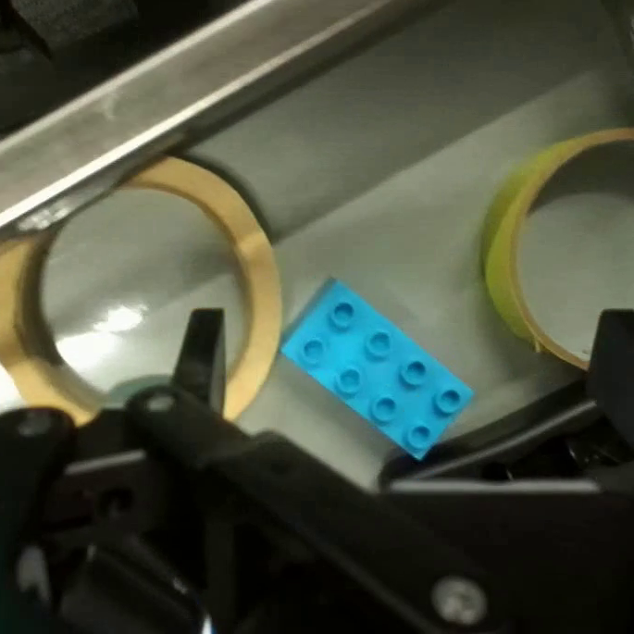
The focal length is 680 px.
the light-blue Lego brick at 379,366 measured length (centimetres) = 6.5
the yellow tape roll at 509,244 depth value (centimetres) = 22.1
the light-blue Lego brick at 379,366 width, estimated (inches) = 1.2
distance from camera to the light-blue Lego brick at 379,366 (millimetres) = 234
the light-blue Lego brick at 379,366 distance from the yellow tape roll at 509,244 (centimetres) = 5.9
